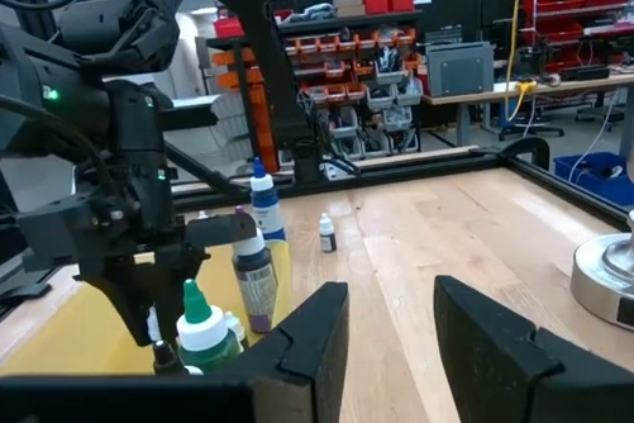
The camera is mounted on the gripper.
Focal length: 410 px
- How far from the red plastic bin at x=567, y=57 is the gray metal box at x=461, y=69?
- 1911 mm
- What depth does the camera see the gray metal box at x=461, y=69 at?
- 2256 mm
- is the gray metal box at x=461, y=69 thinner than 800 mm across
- yes
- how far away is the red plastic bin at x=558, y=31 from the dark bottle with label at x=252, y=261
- 4132 mm
